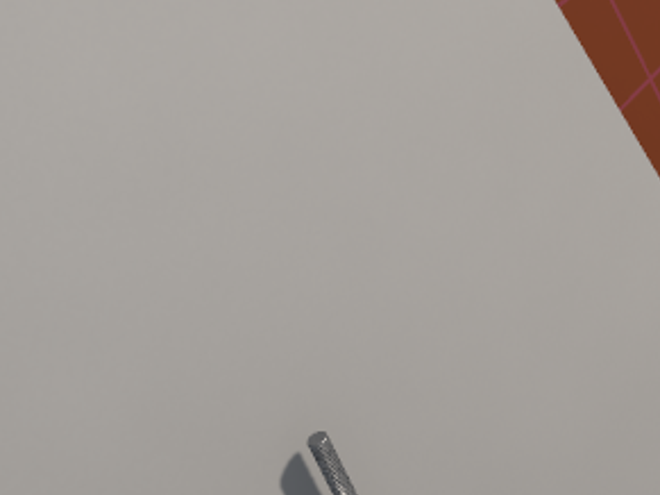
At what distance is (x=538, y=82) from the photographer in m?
0.137

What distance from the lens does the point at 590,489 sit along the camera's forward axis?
0.517ft

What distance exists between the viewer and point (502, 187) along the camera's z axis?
0.137m

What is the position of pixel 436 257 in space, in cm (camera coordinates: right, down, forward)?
(1.5, 0.1, 13.4)

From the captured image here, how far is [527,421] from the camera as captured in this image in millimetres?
148

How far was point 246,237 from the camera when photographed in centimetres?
11.9

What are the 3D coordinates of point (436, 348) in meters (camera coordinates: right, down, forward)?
(0.015, 0.015, 0.137)

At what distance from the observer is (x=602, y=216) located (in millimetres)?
148

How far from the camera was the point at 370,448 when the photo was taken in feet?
0.441

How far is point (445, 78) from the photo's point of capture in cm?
12.9

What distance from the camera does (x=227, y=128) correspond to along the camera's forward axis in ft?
0.377

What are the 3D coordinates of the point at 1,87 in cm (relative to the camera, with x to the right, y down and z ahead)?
(-3.6, -1.8, 10.1)
